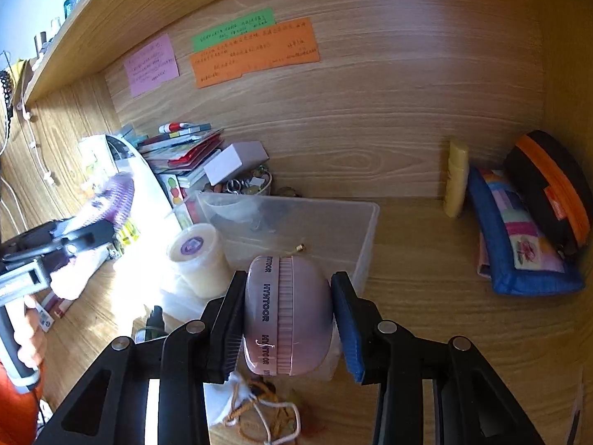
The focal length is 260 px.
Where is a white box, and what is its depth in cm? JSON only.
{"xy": [241, 157], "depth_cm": 34.0}
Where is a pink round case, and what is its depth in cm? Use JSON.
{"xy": [289, 317], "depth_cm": 8.8}
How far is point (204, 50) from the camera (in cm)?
31.8
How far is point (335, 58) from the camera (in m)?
0.276
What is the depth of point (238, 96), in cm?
35.6
